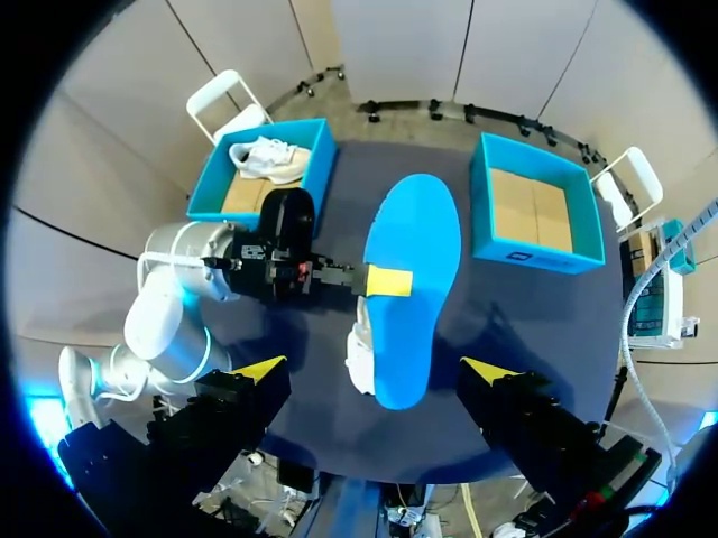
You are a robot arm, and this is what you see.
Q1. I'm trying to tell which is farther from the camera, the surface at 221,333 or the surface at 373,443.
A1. The surface at 221,333

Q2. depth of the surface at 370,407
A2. 51.3 centimeters

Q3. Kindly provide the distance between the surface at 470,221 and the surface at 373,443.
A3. 63.3 centimeters

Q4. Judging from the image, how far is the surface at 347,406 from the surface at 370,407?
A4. 5.8 centimeters

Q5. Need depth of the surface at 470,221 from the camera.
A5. 57.9 centimeters

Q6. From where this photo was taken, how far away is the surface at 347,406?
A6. 51.7 centimeters

